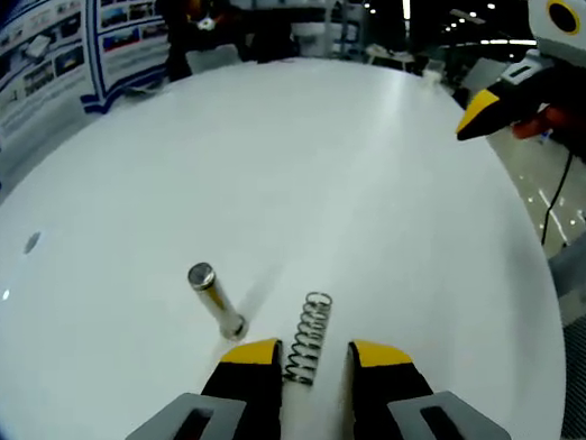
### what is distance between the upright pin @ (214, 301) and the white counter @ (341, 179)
17.7 centimetres

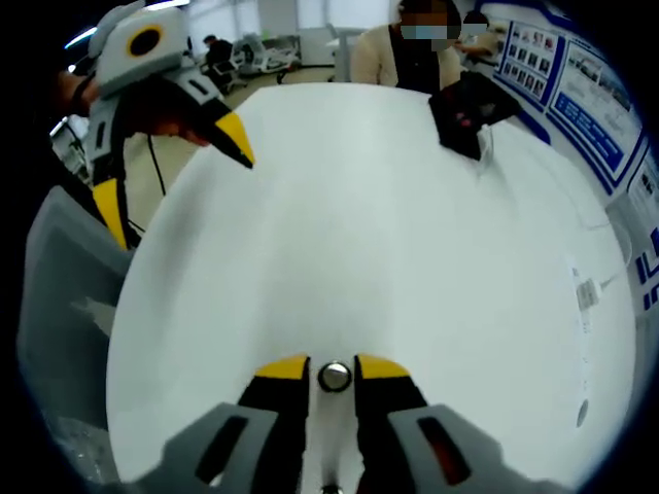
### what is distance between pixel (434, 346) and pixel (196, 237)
23.6 centimetres

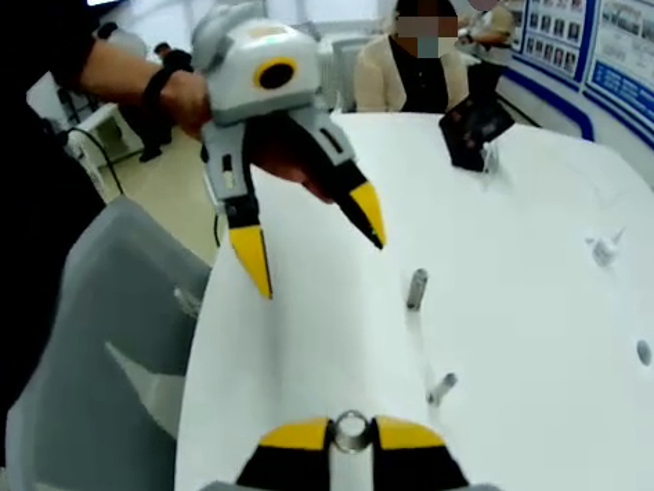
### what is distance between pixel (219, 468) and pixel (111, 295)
21.6 centimetres

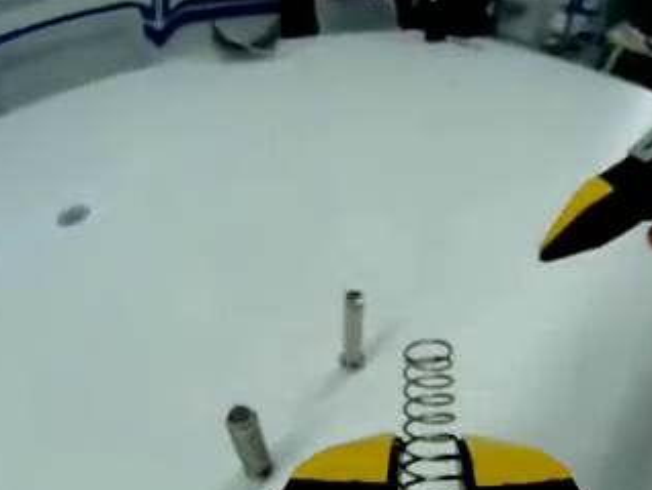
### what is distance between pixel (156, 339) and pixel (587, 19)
431.8 centimetres

